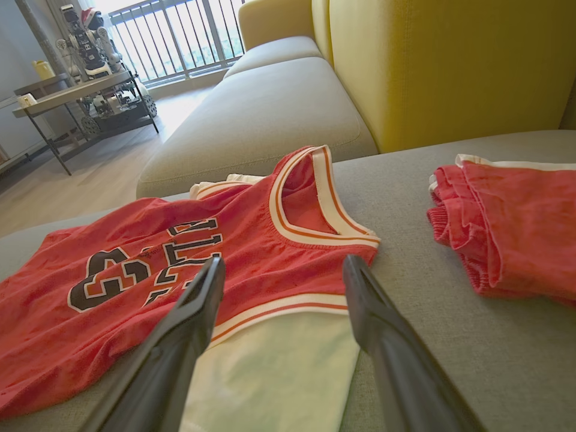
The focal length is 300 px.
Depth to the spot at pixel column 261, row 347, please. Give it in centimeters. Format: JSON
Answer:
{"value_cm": 20.7}
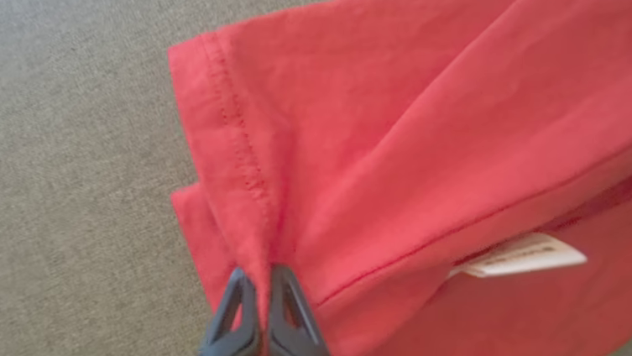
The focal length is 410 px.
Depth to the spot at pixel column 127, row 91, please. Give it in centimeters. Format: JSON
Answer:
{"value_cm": 14.7}
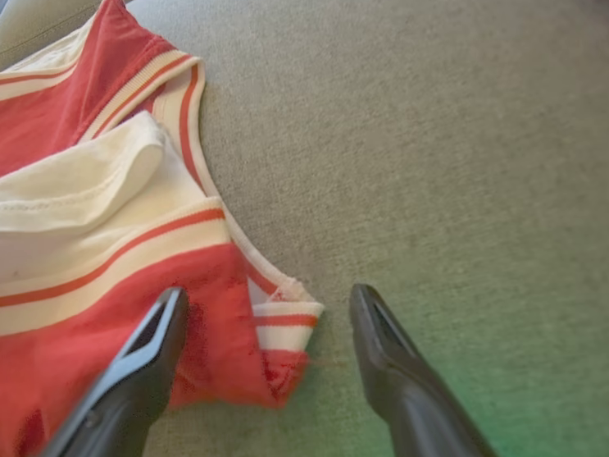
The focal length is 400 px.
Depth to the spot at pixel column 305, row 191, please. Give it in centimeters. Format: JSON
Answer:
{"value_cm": 14.1}
